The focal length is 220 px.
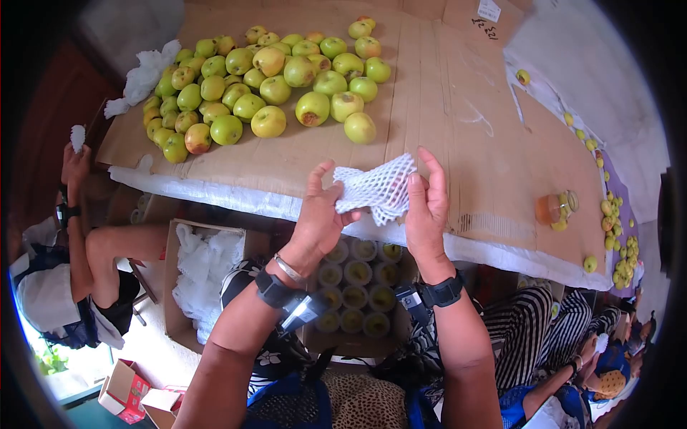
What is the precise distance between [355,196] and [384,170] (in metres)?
0.050

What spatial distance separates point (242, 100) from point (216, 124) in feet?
0.214

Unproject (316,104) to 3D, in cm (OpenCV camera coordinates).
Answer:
(-4.3, -19.9, 33.2)

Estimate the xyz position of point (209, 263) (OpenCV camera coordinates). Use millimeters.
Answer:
(-371, 116, 530)

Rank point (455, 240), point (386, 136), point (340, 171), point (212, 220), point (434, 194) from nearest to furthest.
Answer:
1. point (434, 194)
2. point (340, 171)
3. point (455, 240)
4. point (386, 136)
5. point (212, 220)

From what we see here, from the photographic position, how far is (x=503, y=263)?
356 mm

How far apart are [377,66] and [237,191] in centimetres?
38.1

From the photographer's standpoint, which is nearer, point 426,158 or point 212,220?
point 426,158

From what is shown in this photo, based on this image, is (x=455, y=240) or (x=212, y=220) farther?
(x=212, y=220)

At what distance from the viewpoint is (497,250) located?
13.96 inches

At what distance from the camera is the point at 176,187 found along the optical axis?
364 millimetres

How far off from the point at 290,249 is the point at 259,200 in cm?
15.6

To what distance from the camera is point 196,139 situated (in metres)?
0.326

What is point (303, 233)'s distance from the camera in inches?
9.97

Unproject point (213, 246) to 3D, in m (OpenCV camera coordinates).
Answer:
(-0.350, 0.068, 0.529)

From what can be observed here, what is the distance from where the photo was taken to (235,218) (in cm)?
72.5

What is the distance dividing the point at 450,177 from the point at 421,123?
0.421 ft

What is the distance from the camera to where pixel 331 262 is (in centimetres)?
65.7

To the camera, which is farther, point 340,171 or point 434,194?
point 340,171

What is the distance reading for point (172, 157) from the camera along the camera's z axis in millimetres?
330

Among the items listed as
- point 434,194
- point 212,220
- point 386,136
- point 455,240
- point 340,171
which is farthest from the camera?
point 212,220

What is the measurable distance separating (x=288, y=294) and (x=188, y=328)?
0.665 m

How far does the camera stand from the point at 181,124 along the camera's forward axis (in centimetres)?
34.0
